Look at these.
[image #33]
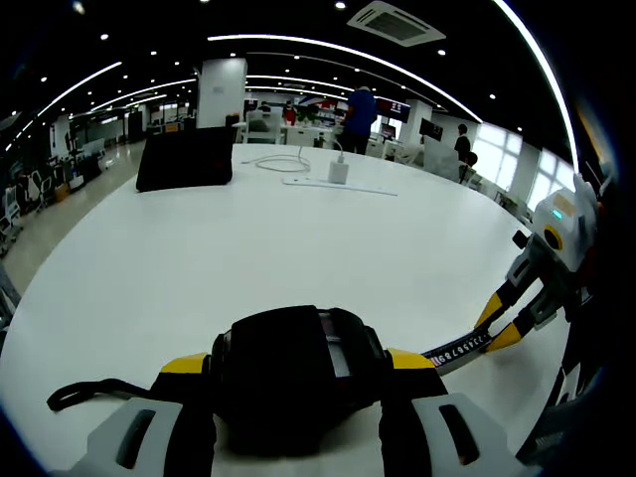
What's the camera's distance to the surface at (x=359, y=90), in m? 2.29
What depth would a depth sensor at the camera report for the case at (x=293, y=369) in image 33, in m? 0.06
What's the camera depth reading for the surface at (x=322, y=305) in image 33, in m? 0.19
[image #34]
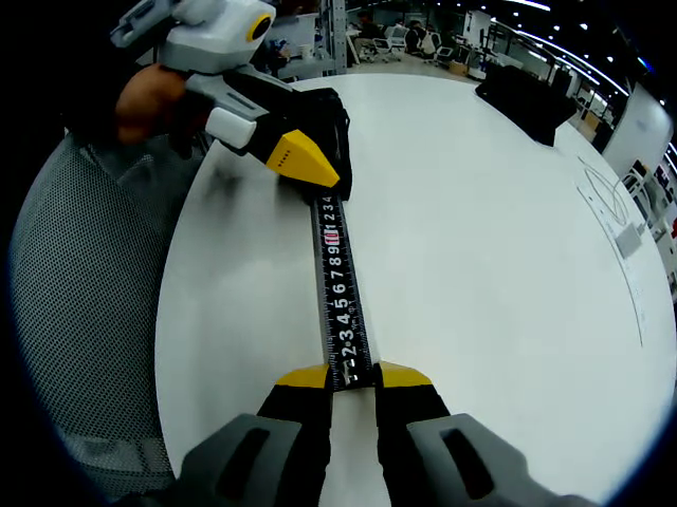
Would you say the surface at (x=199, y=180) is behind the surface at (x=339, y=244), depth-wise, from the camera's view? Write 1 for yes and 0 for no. 1
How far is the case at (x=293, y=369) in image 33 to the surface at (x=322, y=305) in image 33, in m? 0.13
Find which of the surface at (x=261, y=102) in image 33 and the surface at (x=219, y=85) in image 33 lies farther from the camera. surface at (x=261, y=102) in image 33
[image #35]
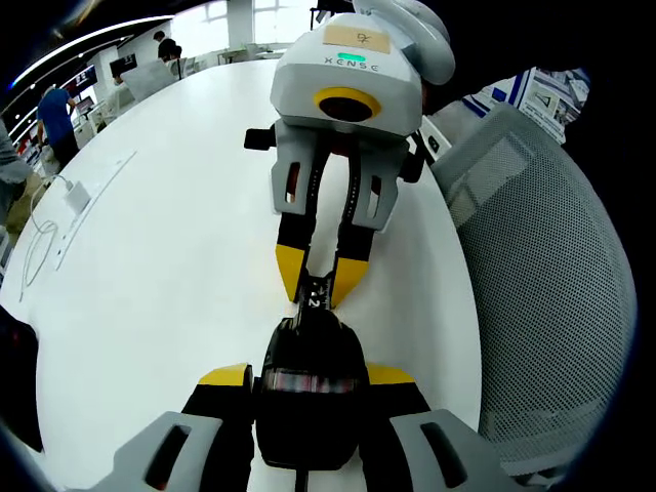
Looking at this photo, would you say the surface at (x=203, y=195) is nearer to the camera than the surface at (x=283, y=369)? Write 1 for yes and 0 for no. 0
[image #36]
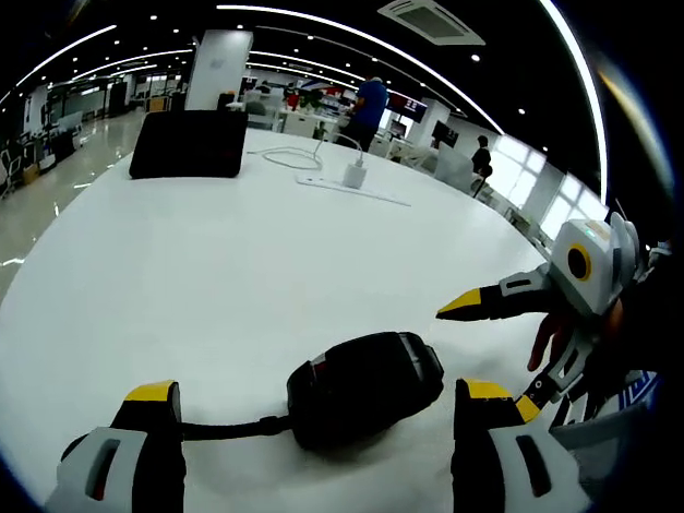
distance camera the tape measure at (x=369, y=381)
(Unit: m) 0.09
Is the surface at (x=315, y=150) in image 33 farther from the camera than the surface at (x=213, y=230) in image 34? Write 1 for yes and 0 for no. 1
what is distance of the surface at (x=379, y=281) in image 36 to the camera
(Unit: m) 0.27
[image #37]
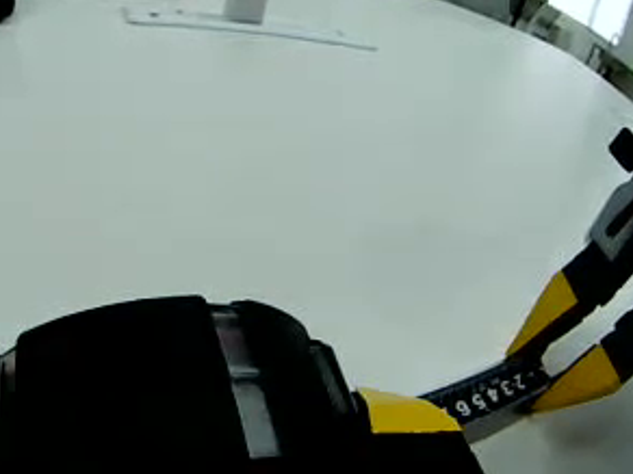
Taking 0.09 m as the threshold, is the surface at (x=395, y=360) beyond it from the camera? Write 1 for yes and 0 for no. 1
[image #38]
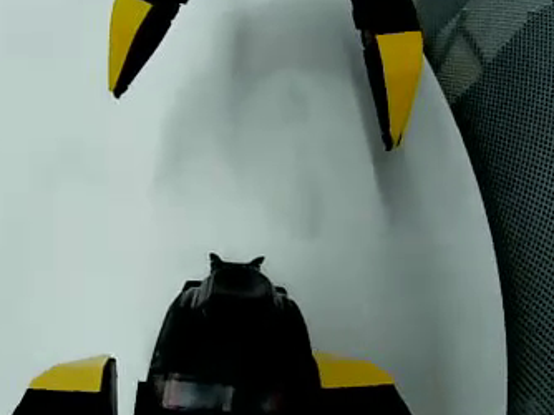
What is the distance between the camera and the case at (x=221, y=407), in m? 0.07
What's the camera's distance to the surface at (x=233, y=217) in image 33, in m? 0.30
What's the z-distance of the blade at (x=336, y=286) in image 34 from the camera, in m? 0.13
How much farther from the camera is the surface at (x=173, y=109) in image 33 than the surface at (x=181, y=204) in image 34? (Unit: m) 3.68
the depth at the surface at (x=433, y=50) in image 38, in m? 0.31
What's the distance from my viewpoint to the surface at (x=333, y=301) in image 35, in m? 0.16
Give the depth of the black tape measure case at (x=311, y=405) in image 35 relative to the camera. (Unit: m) 0.07
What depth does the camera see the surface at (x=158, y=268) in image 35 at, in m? 0.18
